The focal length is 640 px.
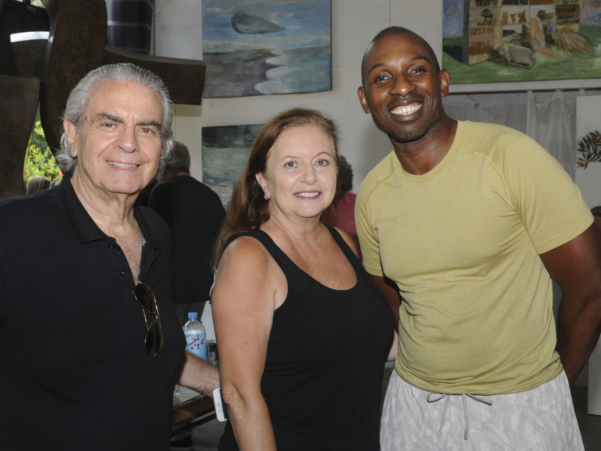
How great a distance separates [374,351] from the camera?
64.0 inches

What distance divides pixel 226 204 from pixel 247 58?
63.2 inches

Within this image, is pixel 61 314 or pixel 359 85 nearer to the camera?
pixel 61 314

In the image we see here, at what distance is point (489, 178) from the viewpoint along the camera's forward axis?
5.09 feet

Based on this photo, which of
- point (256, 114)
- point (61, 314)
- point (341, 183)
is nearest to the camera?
point (61, 314)

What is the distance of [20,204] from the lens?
1350 millimetres

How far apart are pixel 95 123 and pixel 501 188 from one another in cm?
96

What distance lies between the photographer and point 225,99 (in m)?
7.10

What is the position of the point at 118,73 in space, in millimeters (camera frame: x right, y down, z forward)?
(-417, -348, 1477)

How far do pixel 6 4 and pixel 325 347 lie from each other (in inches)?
210

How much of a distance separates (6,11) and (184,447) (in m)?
4.13

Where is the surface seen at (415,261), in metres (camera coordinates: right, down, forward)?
(0.29, 0.09, 1.61)

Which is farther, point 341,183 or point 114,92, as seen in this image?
point 341,183

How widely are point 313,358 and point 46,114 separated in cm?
233

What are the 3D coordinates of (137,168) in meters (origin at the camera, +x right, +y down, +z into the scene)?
(-0.37, -0.13, 1.47)

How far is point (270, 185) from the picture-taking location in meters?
1.70

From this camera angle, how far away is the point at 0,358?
1.30m

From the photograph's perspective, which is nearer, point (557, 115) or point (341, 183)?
point (341, 183)

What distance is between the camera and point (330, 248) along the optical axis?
178 centimetres

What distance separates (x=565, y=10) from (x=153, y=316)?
545 centimetres

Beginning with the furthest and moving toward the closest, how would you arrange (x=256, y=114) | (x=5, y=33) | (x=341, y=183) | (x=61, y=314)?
1. (x=256, y=114)
2. (x=5, y=33)
3. (x=341, y=183)
4. (x=61, y=314)

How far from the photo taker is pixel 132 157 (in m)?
1.45

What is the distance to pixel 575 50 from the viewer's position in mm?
5687
